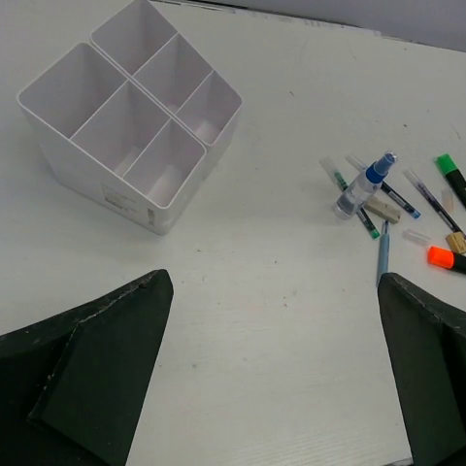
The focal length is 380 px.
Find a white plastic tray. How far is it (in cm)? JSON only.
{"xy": [100, 184], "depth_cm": 39.4}
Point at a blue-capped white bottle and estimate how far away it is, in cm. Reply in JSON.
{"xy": [364, 184], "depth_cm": 46.8}
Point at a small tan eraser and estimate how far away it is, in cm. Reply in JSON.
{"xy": [457, 243], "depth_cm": 56.6}
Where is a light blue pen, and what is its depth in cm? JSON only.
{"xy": [382, 254], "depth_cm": 52.6}
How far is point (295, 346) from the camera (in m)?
0.44
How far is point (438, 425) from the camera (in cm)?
9.1
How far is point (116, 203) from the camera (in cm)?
42.0
